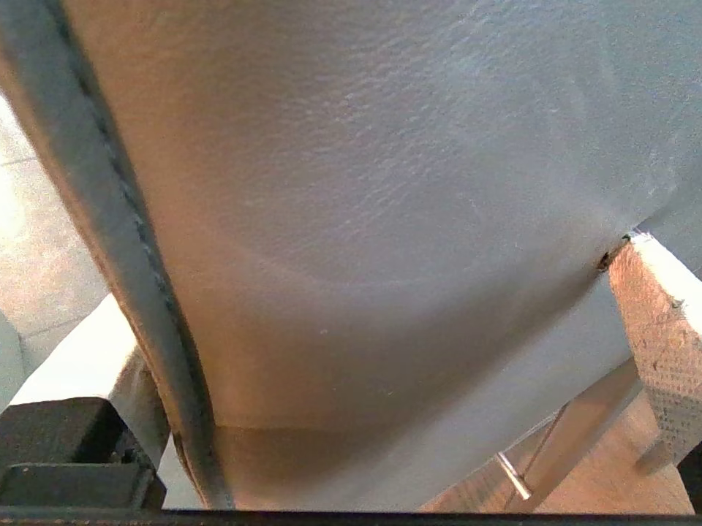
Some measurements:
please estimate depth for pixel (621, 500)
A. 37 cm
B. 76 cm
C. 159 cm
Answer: B.
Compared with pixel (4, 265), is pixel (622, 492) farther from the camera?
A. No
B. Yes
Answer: A.
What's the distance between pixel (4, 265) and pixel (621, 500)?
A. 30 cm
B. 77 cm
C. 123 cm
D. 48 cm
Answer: C.
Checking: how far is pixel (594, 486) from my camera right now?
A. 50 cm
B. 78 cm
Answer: B.
